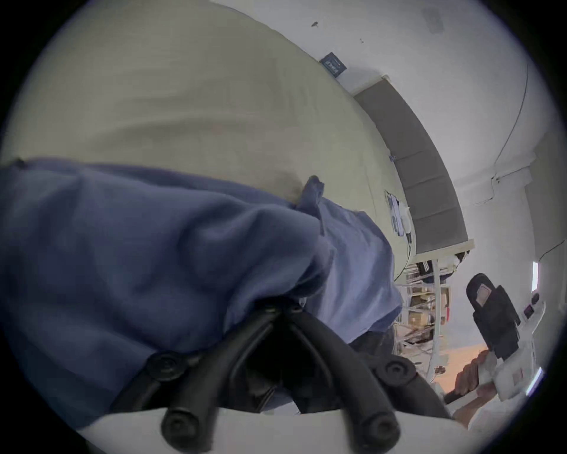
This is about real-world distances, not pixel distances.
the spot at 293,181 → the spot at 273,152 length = 35 mm
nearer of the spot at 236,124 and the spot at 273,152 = The spot at 236,124
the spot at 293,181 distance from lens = 165 mm
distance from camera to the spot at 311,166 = 194 mm
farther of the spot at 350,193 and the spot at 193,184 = The spot at 350,193
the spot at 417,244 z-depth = 628 mm
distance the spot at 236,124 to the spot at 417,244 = 857 mm
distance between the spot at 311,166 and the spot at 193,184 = 144 mm
